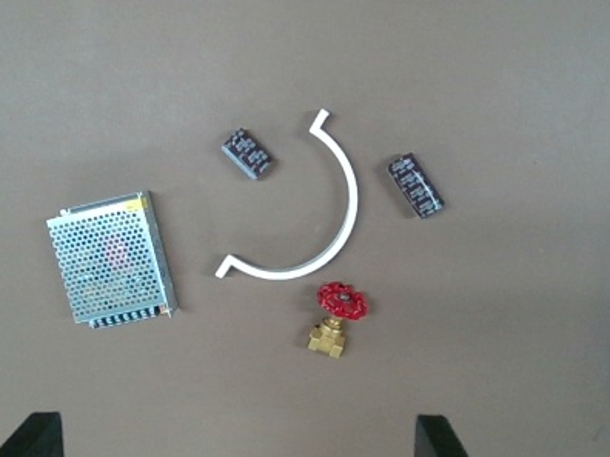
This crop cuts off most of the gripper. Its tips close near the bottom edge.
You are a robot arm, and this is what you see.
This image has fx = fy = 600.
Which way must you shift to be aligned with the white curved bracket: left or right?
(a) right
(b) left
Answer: a
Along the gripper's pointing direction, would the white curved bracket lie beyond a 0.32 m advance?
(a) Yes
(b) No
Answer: a
